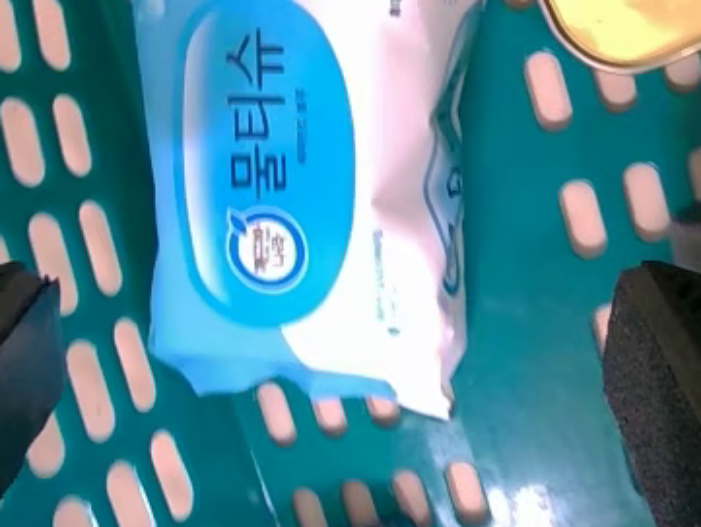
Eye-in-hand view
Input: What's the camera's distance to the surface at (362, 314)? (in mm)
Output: 180 millimetres
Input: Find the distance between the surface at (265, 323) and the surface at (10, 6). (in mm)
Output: 109 millimetres
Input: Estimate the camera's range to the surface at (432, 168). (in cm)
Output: 17.5 centimetres
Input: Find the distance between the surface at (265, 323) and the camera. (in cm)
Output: 18.7 centimetres
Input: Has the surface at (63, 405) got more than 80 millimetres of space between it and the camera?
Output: Yes
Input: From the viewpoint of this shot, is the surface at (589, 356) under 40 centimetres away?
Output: Yes
